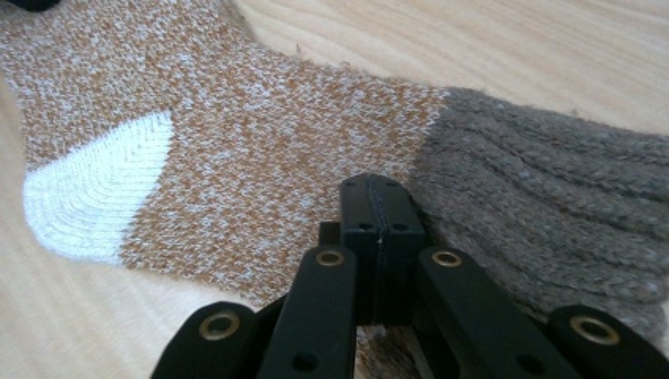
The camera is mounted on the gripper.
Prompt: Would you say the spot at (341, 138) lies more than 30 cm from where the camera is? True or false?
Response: False

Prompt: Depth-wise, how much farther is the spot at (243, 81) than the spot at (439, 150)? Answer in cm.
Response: 2.5 cm

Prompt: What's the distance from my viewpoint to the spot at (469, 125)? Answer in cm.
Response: 11.4 cm

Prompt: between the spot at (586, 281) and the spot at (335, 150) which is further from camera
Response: The spot at (335, 150)

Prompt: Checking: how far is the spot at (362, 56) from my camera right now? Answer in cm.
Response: 15.2 cm

